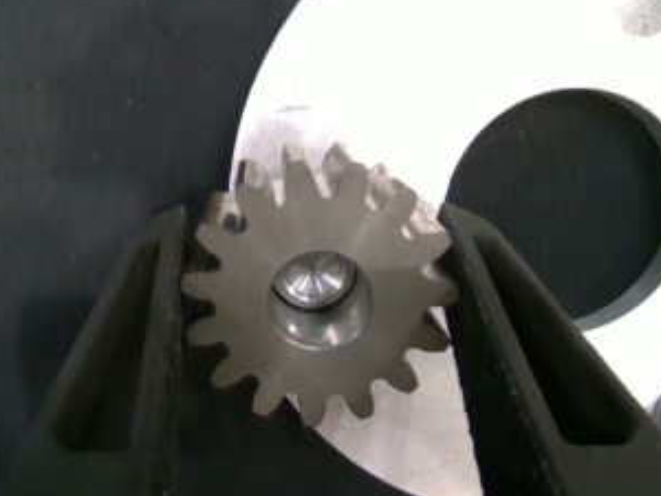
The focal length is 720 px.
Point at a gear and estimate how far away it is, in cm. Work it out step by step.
Location: (324, 287)
Edges: (295, 398), (350, 157)
Apparent span = √((350 − 295)² + (398 − 157)²) = 247 px
Real span ≈ 3.8 cm
Distance = focal length × real span / apparent span = 720 × 3.8 / 247 = 11.1 cm
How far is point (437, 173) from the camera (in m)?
0.14
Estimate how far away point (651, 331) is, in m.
0.15
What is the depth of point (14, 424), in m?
0.17
